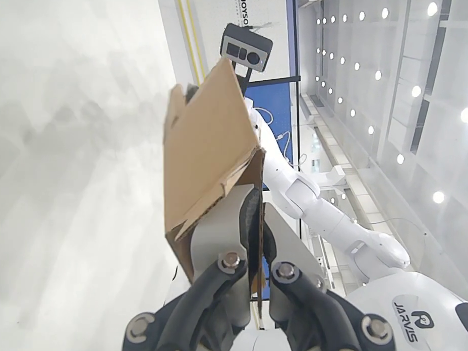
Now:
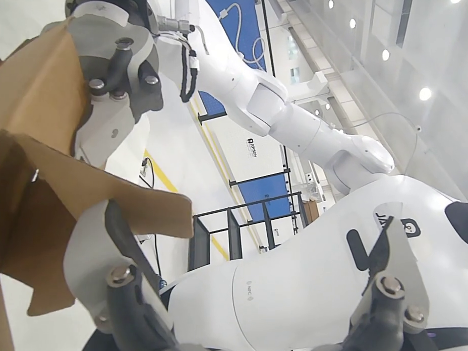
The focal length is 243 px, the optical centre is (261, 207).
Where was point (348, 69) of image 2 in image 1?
[365, 167]
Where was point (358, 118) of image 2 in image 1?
[373, 211]
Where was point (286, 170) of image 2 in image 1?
hidden
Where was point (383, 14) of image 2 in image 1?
[399, 126]
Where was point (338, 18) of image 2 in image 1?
[358, 125]
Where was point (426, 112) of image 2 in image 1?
[440, 213]
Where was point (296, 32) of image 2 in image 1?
[320, 131]
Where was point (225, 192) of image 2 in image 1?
hidden
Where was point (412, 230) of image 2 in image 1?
[427, 322]
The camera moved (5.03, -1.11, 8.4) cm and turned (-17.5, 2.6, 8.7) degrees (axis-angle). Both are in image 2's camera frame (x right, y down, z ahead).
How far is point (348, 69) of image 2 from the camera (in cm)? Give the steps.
Match in image 1: (365, 167)
Lens distortion: small
Corrected for the turn = (365, 167) rotated by (17.5, -2.6, -8.7) degrees = (349, 69)
Parallax in x = 349 − 348 = 1 px, too small to triangulate
Depth by eye ≈ 538.3 cm
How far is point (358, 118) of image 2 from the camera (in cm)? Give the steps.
Match in image 1: (373, 211)
Lens distortion: small
Corrected for the turn = (373, 211) rotated by (17.5, -2.6, -8.7) degrees = (359, 119)
Parallax in x = 359 − 358 = 1 px, too small to triangulate
Depth by eye ≈ 520.0 cm
